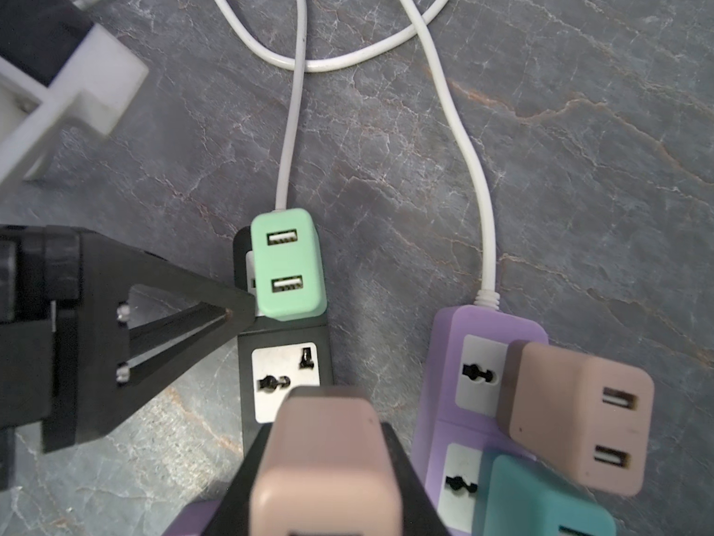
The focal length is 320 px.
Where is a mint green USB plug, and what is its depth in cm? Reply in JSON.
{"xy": [291, 292], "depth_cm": 12.5}
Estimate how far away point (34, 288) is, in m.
0.09
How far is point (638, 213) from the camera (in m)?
0.20
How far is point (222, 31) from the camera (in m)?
0.24
